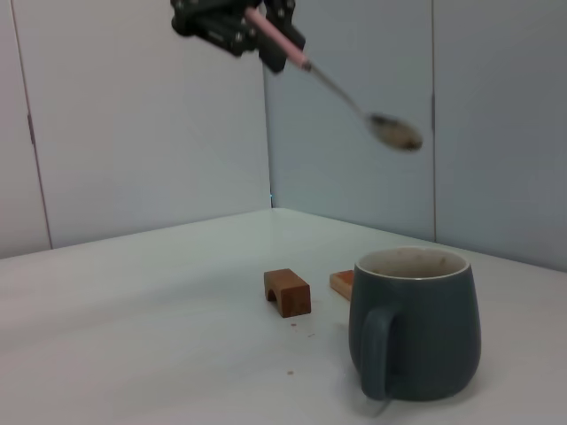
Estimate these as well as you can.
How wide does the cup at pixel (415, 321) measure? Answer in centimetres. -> 8.8 centimetres.
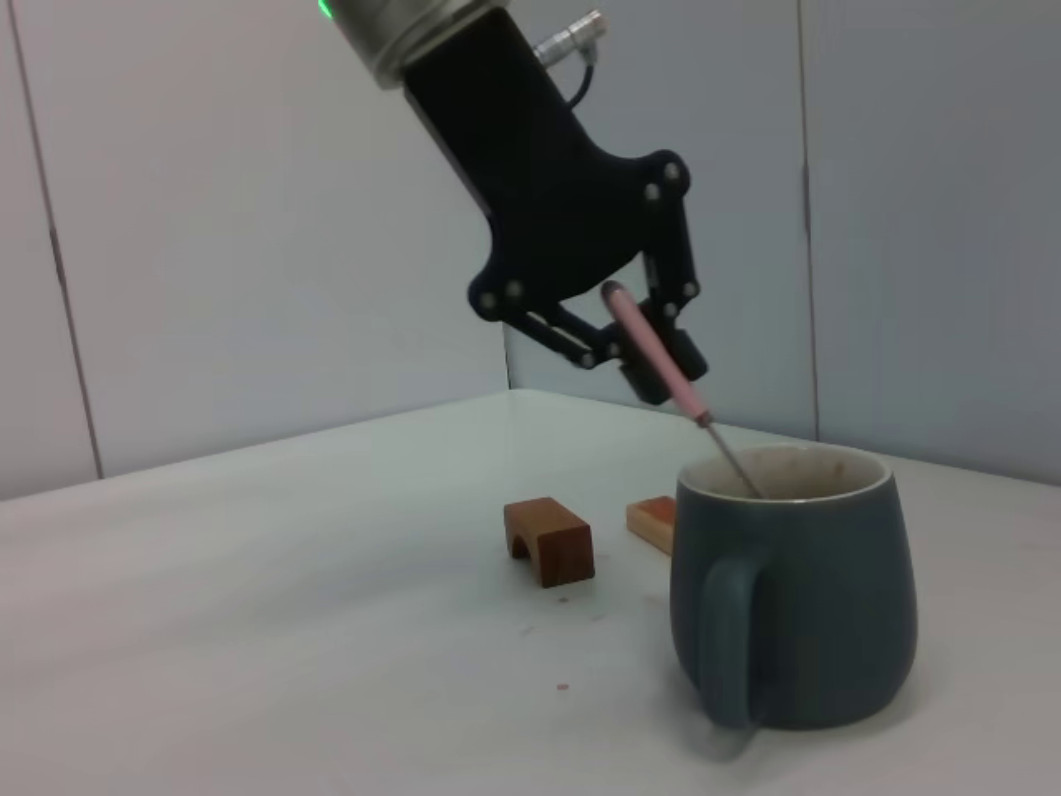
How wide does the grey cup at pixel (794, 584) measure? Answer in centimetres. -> 8.7 centimetres.
